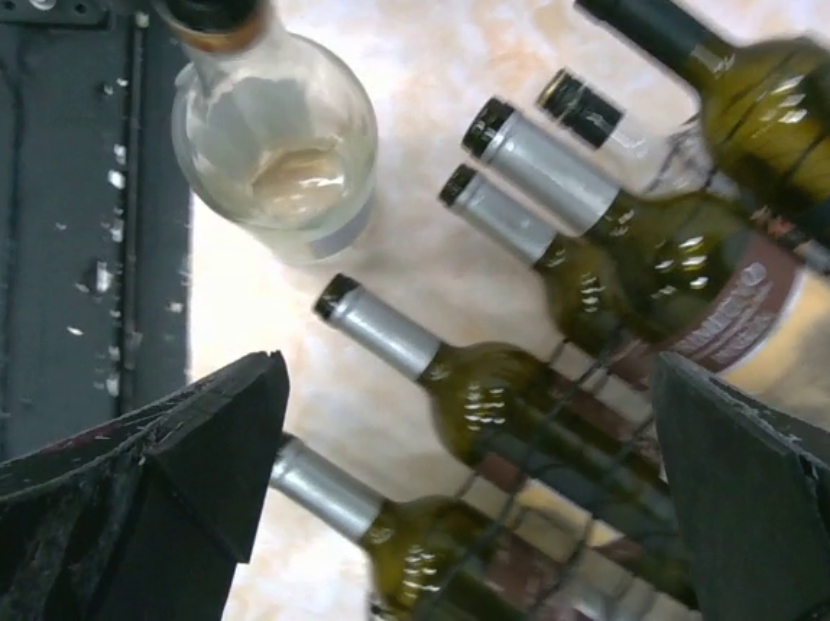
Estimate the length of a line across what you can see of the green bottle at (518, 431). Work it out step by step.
True size: about 6.8 cm
Opposite edges: (487, 478), (557, 374)
Size in the image = sqrt((557 - 487)^2 + (478 - 374)^2) = 125 px
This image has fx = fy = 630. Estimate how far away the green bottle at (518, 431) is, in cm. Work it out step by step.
Distance from the camera = focal length * true size / size in the image = 630 * 6.8 / 125 = 34.3 cm
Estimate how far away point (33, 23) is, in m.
0.385
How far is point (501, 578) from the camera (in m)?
0.321
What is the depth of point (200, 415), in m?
0.102
